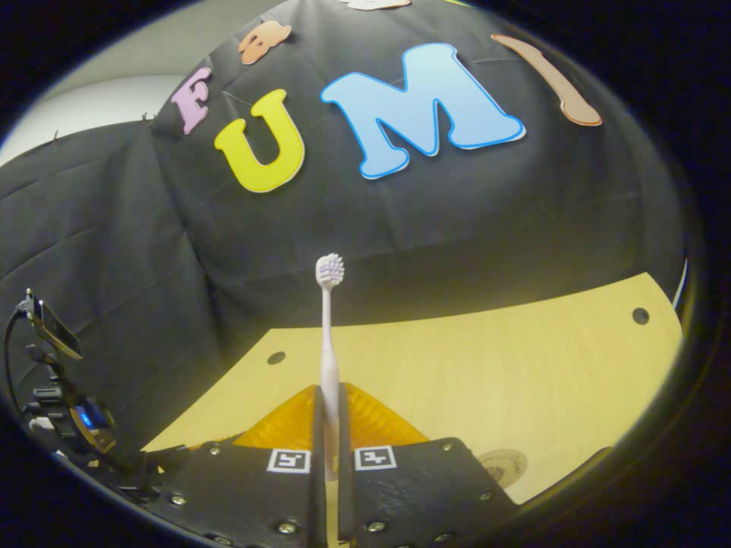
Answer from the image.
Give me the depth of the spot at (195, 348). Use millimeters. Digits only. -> 750
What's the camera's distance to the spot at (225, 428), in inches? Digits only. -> 12.6
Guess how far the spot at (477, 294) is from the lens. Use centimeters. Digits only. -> 49.8
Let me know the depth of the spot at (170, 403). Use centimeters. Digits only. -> 61.3
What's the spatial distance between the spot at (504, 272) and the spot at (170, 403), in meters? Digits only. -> 1.238
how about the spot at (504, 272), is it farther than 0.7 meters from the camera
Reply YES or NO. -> NO.
